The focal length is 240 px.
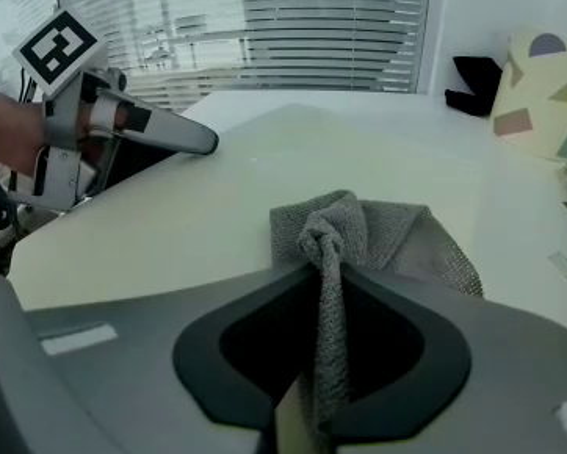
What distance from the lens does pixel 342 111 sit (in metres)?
0.37

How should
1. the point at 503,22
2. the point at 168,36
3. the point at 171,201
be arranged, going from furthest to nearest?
the point at 168,36 → the point at 503,22 → the point at 171,201

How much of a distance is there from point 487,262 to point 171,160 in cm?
28.7

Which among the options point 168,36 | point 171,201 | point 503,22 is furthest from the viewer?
point 168,36

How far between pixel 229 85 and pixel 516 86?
0.63 meters

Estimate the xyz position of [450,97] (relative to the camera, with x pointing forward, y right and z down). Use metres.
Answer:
(0.340, 0.326, -0.238)

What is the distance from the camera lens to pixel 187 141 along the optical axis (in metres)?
0.19

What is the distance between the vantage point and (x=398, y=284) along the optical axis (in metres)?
0.09

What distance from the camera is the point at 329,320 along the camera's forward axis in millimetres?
102

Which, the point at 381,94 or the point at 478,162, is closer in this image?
the point at 478,162

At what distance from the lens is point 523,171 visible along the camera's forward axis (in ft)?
0.69

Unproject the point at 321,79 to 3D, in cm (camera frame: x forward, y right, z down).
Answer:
(48.0, 8.2, -34.7)

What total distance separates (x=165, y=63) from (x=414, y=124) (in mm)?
662

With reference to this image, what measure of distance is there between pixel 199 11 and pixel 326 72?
353 millimetres

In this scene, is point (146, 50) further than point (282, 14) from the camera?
Yes

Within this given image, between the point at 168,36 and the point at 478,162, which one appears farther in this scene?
the point at 168,36

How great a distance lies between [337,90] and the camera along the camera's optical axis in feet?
1.61

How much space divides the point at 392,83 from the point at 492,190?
384mm

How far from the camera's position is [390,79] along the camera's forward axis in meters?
0.43

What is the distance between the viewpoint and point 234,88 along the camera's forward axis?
554 millimetres

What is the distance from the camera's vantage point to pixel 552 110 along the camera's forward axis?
16.7 centimetres

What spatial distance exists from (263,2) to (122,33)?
449mm

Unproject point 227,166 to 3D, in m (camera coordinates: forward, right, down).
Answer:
(0.193, -0.047, -0.048)
